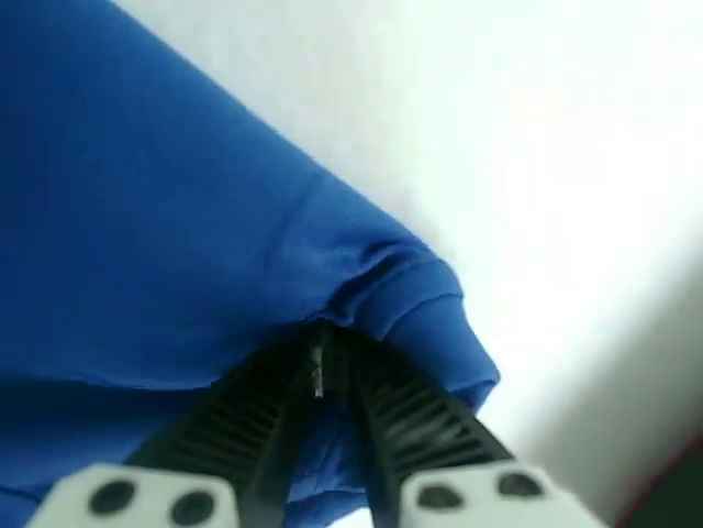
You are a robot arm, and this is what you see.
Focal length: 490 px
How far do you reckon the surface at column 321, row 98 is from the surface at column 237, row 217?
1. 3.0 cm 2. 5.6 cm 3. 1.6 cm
1. 3.0 cm
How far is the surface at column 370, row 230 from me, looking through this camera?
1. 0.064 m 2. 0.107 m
2. 0.107 m
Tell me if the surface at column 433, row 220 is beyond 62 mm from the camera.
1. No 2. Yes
2. Yes
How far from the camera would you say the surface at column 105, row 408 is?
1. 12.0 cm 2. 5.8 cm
1. 12.0 cm
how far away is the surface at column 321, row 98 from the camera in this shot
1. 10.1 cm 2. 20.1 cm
1. 10.1 cm
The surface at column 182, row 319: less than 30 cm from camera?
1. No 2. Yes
2. Yes
